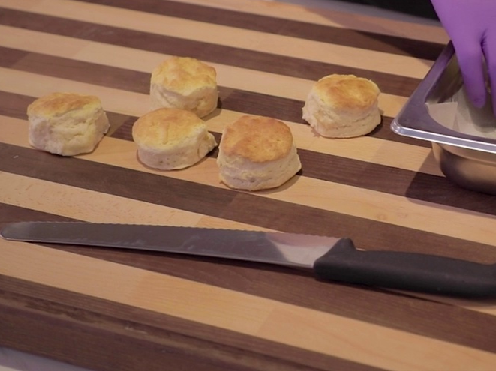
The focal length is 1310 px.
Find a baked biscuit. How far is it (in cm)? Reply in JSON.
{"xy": [172, 139], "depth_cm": 98.5}
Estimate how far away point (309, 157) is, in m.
1.012
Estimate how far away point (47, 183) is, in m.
0.986
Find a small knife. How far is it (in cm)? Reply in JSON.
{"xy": [284, 252], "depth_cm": 89.2}
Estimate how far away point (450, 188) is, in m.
0.972
